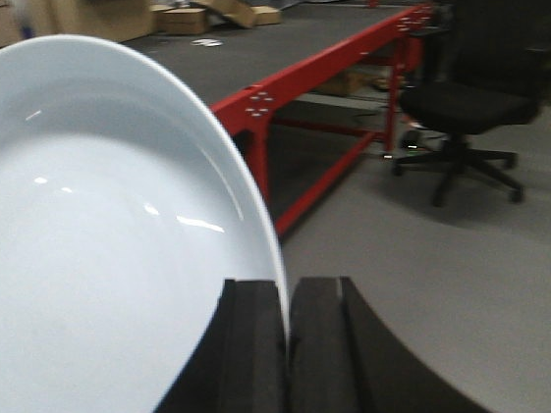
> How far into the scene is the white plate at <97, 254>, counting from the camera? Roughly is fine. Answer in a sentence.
The white plate at <97, 254> appears at a camera distance of 18 centimetres.
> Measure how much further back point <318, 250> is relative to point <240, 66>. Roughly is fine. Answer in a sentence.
Along the optical axis, point <318, 250> is offset behind point <240, 66> by 64 centimetres.
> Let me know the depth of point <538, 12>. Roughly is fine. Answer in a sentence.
From the viewpoint of this photo, point <538, 12> is 209 centimetres away.
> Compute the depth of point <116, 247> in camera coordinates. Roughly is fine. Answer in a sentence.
As far as I can tell, point <116, 247> is 18 centimetres from the camera.
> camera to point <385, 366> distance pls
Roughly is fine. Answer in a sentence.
Point <385, 366> lies at roughly 8 centimetres from the camera.
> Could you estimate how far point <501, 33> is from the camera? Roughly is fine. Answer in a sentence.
Point <501, 33> sits 214 centimetres from the camera.
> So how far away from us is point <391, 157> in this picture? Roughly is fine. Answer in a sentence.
The depth of point <391, 157> is 270 centimetres.
